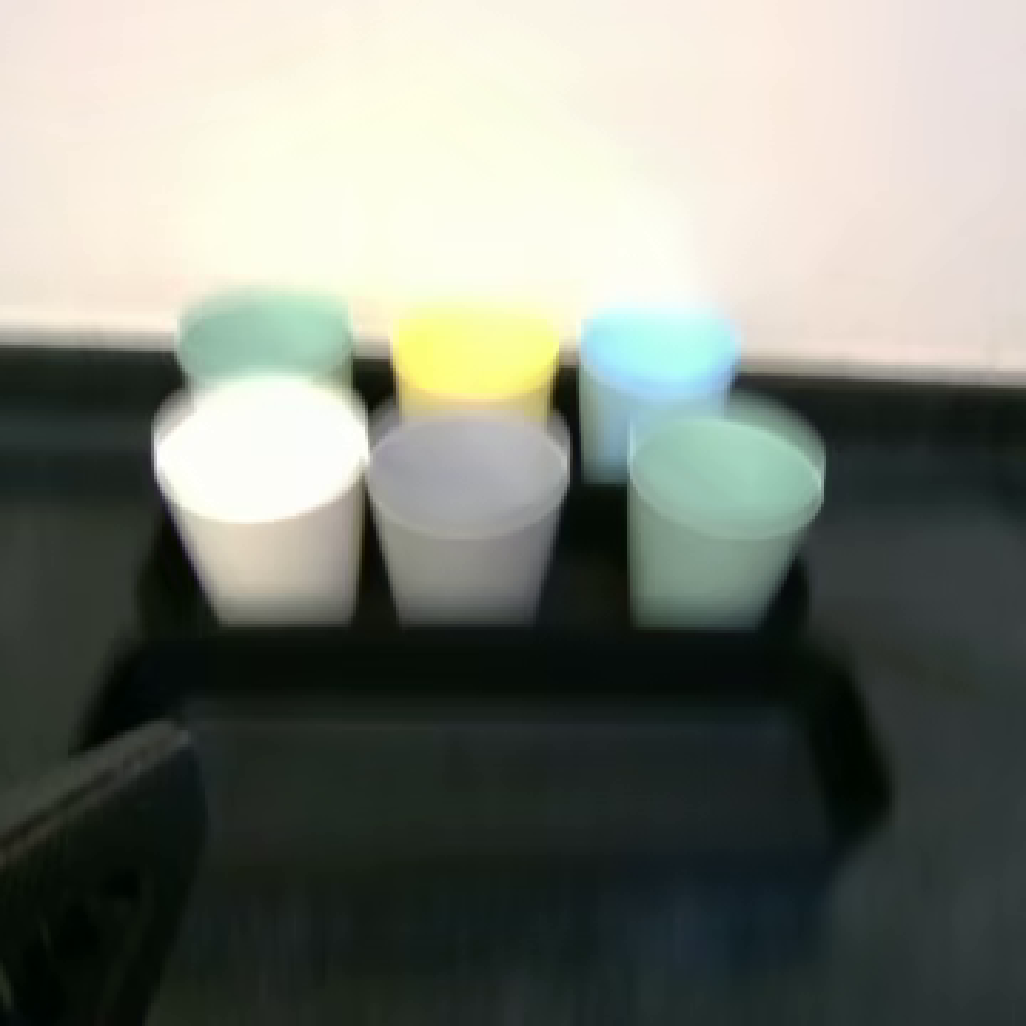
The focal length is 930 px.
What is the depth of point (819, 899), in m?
0.328
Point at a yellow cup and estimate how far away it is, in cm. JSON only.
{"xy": [474, 351], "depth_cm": 46.4}
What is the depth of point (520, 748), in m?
0.364
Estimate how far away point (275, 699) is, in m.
0.358
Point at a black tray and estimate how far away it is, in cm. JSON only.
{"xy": [588, 579], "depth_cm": 43.2}
